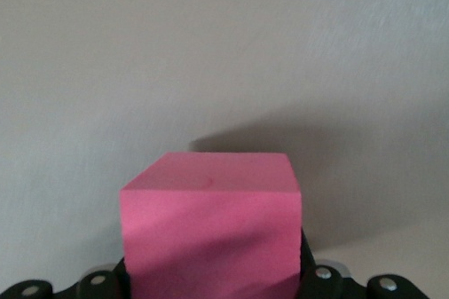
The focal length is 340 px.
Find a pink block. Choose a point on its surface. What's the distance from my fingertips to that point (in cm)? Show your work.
Where the fingertips would meet: pixel (223, 239), depth ≈ 16.4 cm
Pink block: pixel (211, 219), depth ≈ 11.1 cm
Ahead = object depth - fingertip depth = 11.1 - 16.4 = -5.3 cm
Right of the fingertips ≈ 0.0 cm
Down from the fingertips ≈ -2.6 cm
Total distance = √(ahead² + right² + down²) = √((-5.3)² + 0.0² + (-2.6)²) = 5.9 cm
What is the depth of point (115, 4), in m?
0.18
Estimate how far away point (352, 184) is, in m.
0.17
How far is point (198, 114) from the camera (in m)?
0.18
